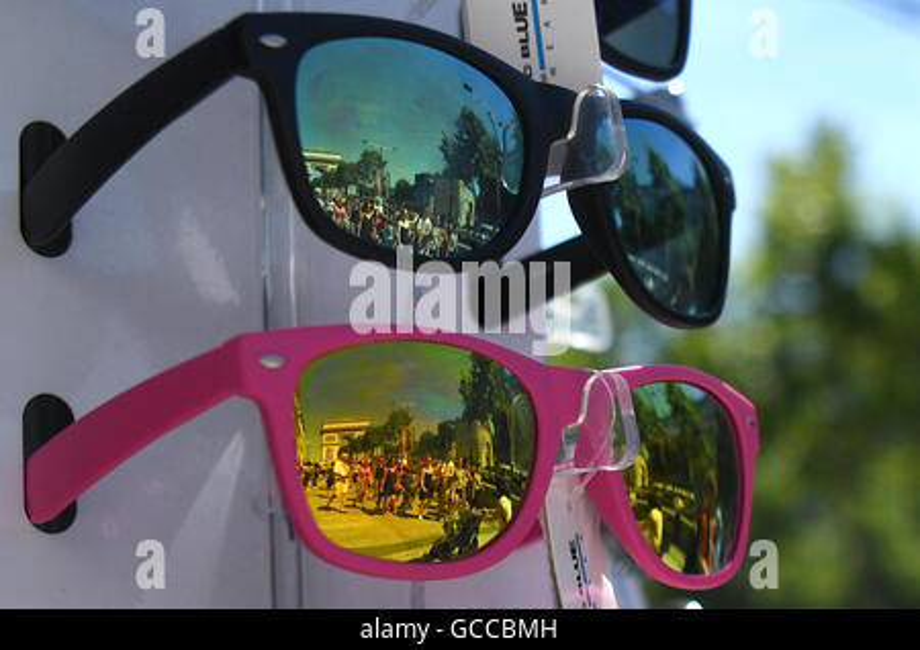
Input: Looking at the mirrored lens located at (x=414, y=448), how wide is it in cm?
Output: 5.2 cm
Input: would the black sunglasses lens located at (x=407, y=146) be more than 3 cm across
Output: yes
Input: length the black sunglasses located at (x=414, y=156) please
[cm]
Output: 15.8 cm
